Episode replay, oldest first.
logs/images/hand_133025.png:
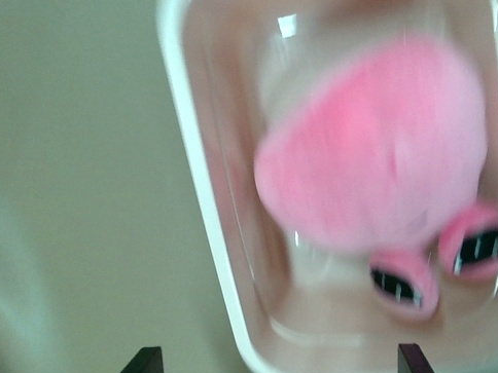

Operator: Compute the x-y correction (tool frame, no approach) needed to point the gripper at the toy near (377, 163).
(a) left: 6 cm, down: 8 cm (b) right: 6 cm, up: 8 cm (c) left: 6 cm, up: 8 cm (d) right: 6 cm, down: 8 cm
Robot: (b)
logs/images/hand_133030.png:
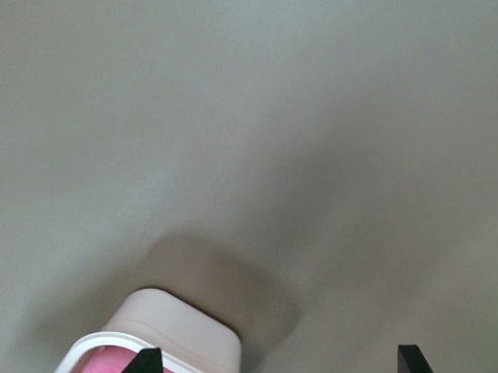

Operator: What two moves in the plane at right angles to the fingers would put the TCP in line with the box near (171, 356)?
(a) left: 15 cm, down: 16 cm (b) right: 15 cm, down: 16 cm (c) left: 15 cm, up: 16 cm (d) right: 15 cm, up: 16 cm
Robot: (a)
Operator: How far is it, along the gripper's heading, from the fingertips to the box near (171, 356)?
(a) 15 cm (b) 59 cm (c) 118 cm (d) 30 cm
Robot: (d)
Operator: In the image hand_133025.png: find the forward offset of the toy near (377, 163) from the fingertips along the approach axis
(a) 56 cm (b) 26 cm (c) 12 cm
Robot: (c)
